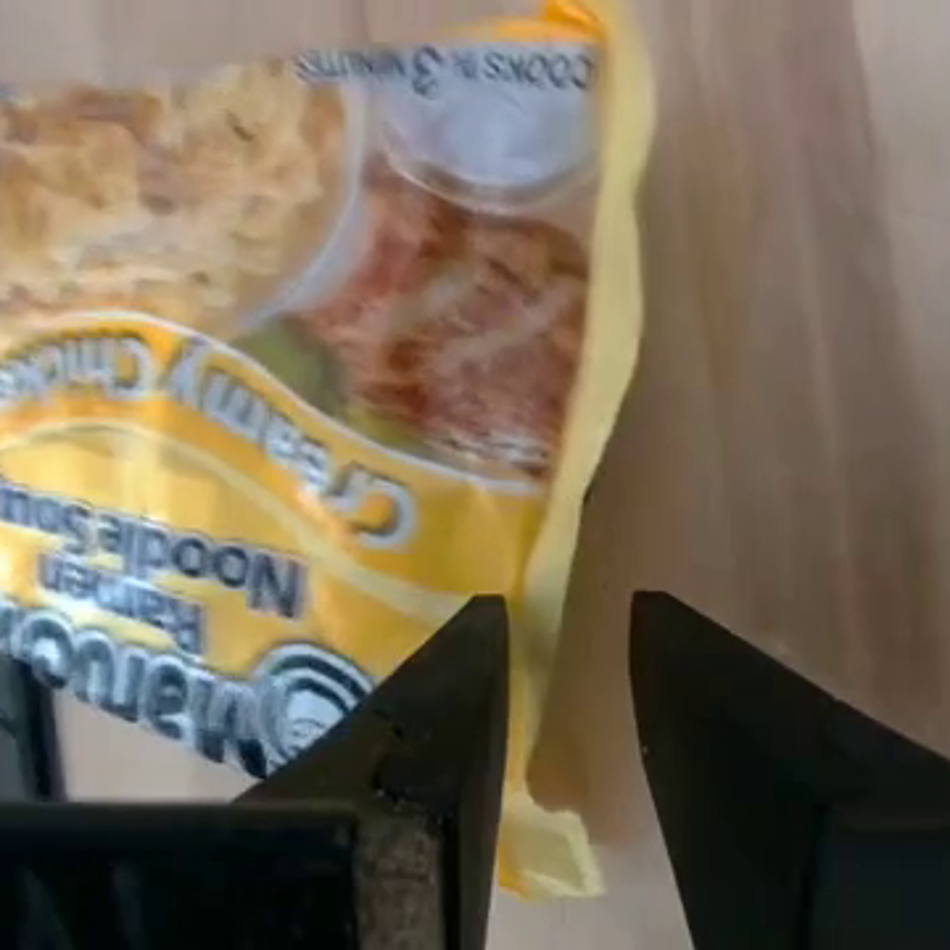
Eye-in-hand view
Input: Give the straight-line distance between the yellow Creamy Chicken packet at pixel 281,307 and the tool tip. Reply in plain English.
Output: The Euclidean distance from the gripper fingertips to the yellow Creamy Chicken packet at pixel 281,307 is 0.057 meters.
